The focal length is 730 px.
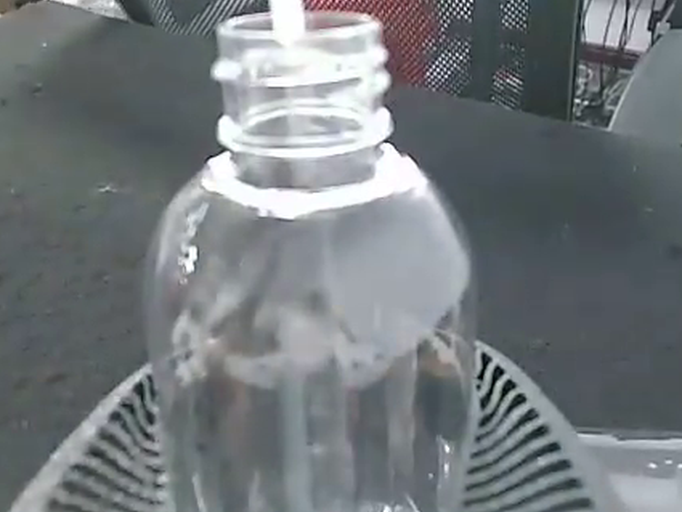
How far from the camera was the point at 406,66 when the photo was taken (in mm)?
673

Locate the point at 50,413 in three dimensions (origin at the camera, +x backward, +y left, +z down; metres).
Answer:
(-0.337, 0.131, 0.071)

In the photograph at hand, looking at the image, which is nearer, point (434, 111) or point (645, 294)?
point (645, 294)

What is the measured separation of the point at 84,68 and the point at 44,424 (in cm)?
41.0

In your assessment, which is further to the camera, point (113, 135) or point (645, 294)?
point (113, 135)

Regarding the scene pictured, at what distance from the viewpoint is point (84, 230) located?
450 millimetres

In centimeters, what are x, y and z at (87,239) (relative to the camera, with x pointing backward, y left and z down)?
(-44.2, 15.2, -1.0)

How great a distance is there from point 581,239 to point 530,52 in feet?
0.83

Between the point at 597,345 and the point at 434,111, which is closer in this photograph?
the point at 597,345

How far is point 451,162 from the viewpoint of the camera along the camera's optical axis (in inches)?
19.02

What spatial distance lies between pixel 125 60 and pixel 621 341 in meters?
0.50

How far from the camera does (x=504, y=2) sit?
1.908 ft

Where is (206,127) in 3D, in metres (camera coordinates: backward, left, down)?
(-0.548, 0.102, -0.097)

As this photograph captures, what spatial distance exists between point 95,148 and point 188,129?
2.66 inches

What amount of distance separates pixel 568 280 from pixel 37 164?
1.219ft

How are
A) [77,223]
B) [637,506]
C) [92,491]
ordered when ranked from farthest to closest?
[77,223]
[637,506]
[92,491]

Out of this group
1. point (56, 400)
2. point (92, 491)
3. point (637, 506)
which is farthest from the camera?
point (56, 400)

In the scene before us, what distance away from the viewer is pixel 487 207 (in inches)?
17.26

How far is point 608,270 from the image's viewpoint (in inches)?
15.13

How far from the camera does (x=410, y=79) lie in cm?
67.9

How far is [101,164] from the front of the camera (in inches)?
20.19

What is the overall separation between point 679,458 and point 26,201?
16.09 inches

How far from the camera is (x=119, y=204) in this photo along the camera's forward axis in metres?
0.47
